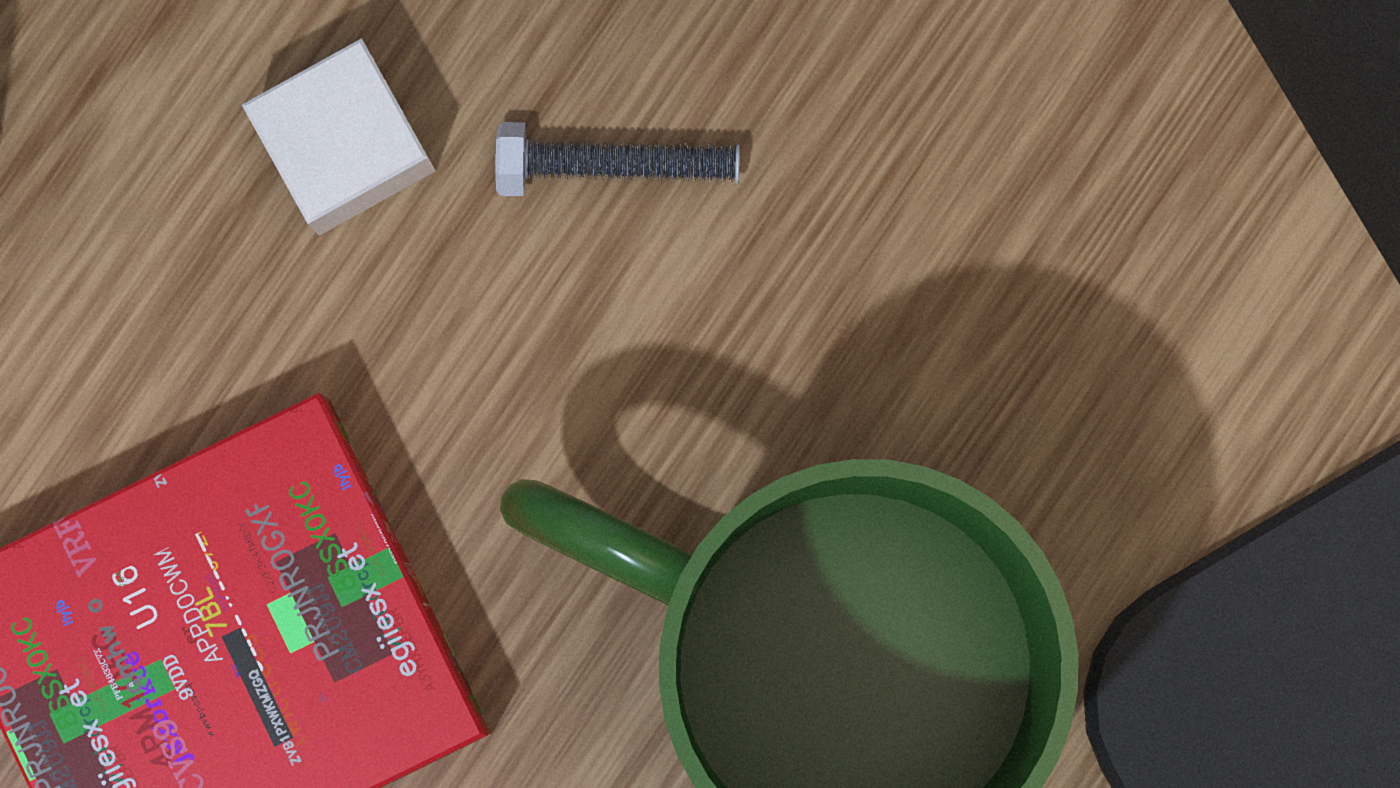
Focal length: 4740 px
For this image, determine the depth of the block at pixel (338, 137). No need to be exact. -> About 90 centimetres
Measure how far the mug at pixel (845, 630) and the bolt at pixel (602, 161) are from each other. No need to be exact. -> About 10 centimetres
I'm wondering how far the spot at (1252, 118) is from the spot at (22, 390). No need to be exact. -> About 25 centimetres
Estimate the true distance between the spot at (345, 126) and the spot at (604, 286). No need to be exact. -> About 6 centimetres
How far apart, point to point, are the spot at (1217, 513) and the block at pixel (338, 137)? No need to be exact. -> About 19 centimetres
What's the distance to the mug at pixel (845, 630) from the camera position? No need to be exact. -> About 92 centimetres
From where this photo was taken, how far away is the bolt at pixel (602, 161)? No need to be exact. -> About 92 centimetres
